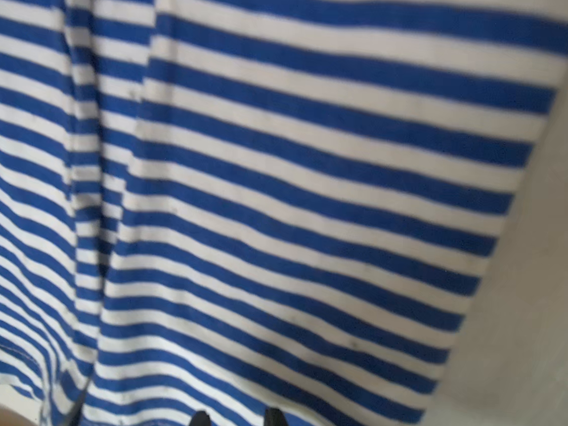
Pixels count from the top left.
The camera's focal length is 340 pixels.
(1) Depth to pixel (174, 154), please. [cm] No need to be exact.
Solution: 9
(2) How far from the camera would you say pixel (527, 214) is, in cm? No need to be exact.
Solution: 8
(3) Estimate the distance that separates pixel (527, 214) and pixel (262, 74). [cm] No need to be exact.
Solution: 7
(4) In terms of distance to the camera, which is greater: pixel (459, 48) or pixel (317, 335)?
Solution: pixel (317, 335)
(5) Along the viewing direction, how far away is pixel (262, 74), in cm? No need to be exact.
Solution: 8
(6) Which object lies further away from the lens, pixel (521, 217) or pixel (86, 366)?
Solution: pixel (86, 366)
